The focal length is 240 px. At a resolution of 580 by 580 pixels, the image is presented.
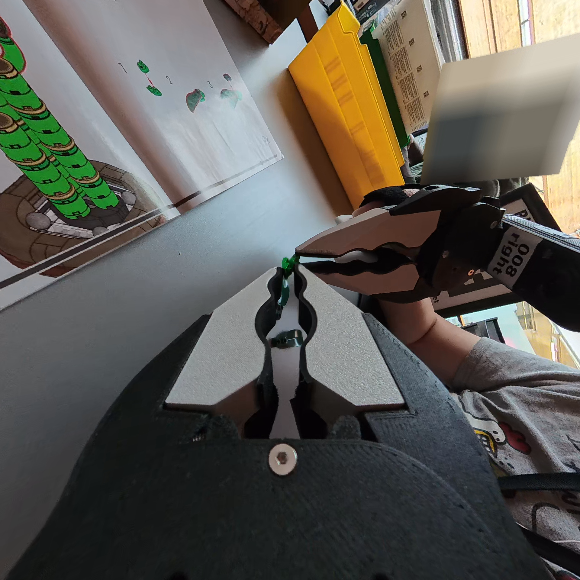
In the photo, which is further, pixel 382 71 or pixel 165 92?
pixel 382 71

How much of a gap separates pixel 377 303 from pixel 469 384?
187 millimetres

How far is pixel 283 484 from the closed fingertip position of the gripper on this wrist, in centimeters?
11.8

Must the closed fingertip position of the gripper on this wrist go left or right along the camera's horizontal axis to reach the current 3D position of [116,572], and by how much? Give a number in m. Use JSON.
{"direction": "left", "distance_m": 0.026}

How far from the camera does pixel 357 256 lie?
0.643 ft

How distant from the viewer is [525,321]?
4661mm

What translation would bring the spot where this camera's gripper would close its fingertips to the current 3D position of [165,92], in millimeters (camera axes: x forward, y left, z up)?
(19, 87, 125)

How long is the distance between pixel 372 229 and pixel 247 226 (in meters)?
0.108

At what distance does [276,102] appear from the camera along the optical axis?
1.067 ft

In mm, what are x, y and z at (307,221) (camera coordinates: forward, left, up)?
(317, -23, 89)

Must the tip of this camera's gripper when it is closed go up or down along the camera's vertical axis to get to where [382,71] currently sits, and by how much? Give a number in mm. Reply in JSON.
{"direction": "up", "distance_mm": 533}

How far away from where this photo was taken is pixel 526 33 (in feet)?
13.518

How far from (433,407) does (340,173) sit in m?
0.475

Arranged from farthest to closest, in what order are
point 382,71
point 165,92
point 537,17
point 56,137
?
1. point 537,17
2. point 382,71
3. point 165,92
4. point 56,137

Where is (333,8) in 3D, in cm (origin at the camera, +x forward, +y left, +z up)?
(70.2, -12.6, 81.4)

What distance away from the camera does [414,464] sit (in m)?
0.049

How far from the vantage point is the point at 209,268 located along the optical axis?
17.0 cm

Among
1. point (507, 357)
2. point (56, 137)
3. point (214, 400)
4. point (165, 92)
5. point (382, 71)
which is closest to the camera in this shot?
point (214, 400)

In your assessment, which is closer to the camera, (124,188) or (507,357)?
(124,188)

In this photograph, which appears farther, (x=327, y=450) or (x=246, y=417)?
(x=246, y=417)

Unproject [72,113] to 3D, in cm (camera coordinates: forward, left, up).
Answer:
(11.6, 10.4, 8.5)

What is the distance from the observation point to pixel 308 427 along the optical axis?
20.1 centimetres

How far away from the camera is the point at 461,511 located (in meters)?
0.043

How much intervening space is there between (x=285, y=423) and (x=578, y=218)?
7487 millimetres

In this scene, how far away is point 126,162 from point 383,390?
16.5cm

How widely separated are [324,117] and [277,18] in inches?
5.39

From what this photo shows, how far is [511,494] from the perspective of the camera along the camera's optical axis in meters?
0.258
